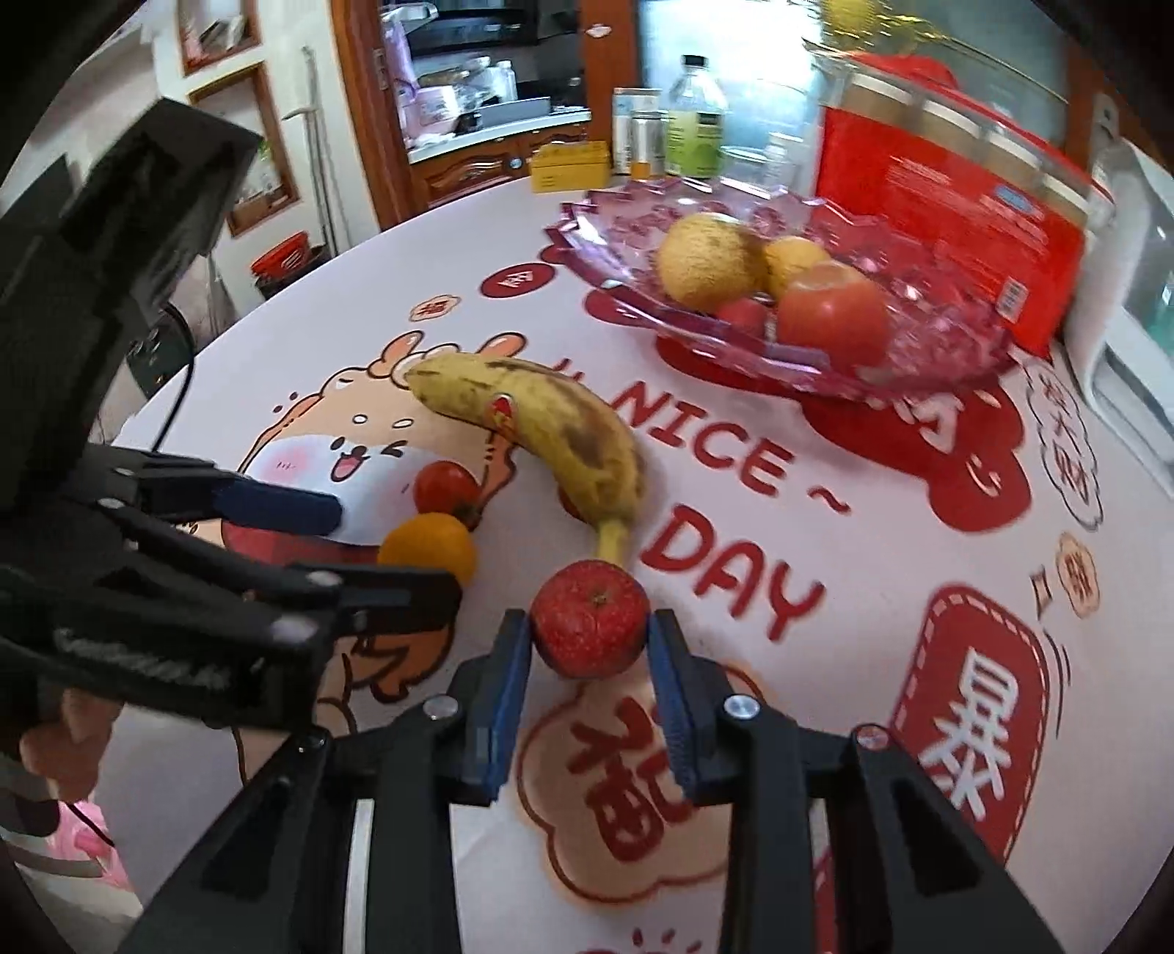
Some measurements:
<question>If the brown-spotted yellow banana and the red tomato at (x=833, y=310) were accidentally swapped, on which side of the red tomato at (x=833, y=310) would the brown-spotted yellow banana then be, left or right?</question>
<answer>right</answer>
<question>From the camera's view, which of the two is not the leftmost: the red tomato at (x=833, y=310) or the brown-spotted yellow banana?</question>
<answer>the red tomato</answer>
